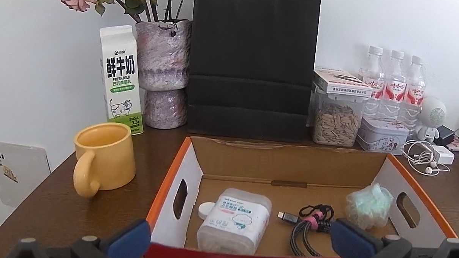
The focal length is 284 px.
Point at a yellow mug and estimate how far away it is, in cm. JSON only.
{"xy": [106, 158], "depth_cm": 38.0}
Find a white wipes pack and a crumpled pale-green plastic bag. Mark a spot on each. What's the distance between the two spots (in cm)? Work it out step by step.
White wipes pack: pixel (233, 220), depth ≈ 30.2 cm
Crumpled pale-green plastic bag: pixel (370, 203), depth ≈ 33.0 cm
Difference across the image ≈ 17.3 cm
Depth difference = 33.0 - 30.2 = 2.8 cm
Total distance = √(difference across the image² + depth difference²) = √(17.3² + 2.8²) = 17.5 cm
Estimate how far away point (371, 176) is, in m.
0.44
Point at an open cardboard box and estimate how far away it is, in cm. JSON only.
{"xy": [174, 194], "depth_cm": 32.3}
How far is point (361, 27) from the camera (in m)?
0.59
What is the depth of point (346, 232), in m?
0.12
